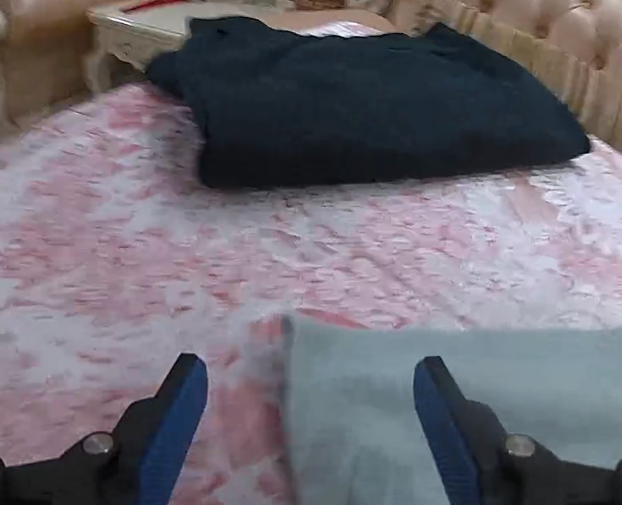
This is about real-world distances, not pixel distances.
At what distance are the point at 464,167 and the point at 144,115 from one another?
20.7 centimetres

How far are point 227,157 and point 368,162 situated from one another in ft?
0.257

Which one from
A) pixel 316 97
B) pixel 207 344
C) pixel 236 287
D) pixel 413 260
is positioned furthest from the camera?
pixel 316 97

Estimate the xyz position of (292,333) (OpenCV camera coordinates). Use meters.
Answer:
(-0.007, 0.030, 0.154)

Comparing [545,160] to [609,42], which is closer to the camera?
[545,160]

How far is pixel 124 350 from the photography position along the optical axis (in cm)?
13.6

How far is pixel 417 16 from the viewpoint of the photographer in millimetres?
720

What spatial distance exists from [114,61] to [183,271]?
109.9 centimetres

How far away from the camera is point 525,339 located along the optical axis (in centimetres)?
17.3

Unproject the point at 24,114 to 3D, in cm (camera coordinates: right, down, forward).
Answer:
(-82.5, -40.0, 96.7)

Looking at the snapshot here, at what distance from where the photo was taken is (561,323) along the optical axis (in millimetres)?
188

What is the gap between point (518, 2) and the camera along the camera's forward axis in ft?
2.300

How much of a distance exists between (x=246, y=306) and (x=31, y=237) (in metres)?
0.104

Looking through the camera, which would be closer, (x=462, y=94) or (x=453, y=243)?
(x=453, y=243)

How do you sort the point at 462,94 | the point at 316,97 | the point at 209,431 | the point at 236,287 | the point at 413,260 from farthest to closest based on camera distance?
the point at 462,94 > the point at 316,97 > the point at 413,260 > the point at 236,287 > the point at 209,431

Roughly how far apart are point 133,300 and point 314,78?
17.1 cm

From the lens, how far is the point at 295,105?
0.691 feet

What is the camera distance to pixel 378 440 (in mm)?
130

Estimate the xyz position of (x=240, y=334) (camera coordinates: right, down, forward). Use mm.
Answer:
(-25, 29, 150)

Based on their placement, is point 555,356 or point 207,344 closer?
point 207,344

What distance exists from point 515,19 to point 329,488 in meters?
0.932

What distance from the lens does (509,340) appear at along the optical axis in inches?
6.73

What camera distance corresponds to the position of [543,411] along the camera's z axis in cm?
14.7
